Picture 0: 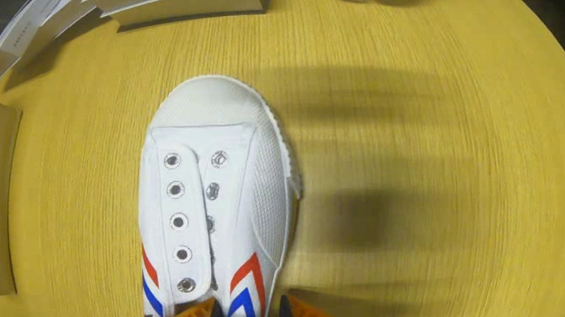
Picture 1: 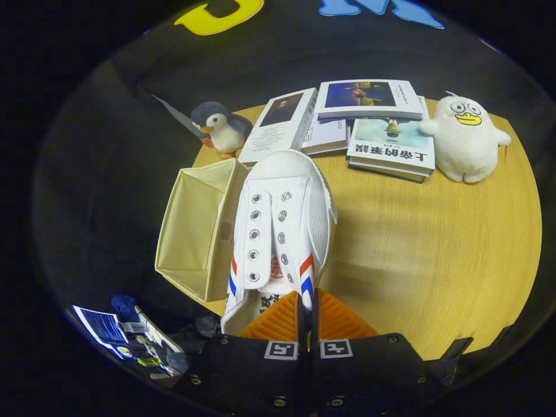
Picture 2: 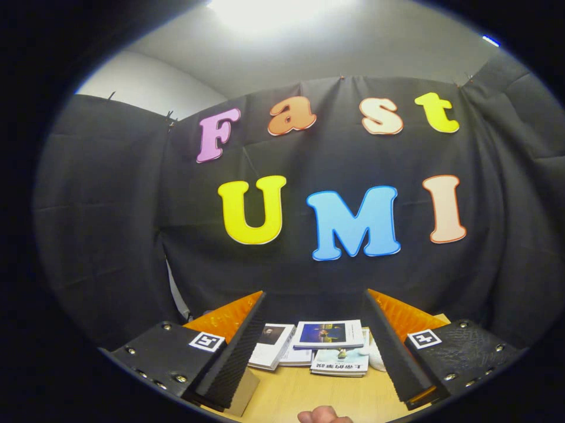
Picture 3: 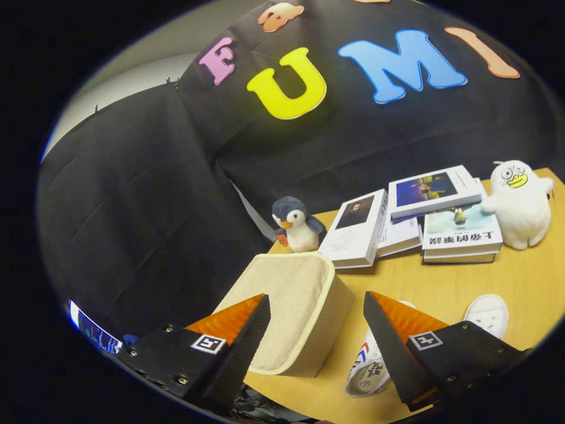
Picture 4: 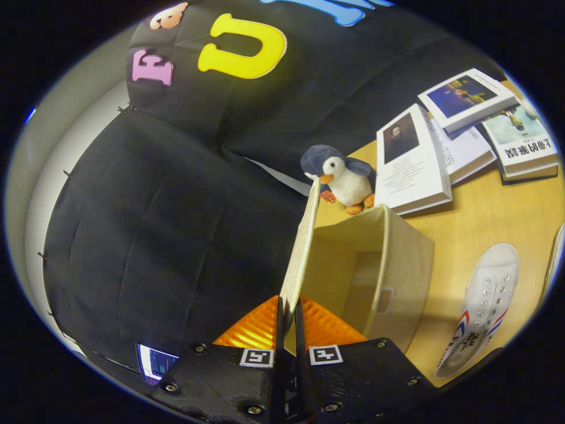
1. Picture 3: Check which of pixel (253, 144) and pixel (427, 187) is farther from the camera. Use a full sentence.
Of pixel (253, 144) and pixel (427, 187), the one farther from the camera is pixel (253, 144).
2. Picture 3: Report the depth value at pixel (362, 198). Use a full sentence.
Pixel (362, 198) appears at a camera distance of 56.3 cm.
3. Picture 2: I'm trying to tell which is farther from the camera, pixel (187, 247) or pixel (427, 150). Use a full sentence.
Seen from the camera, of pixel (187, 247) and pixel (427, 150) the further one is pixel (187, 247).
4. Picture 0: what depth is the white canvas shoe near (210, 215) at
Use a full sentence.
The camera is separated from the white canvas shoe near (210, 215) by 12.7 cm.
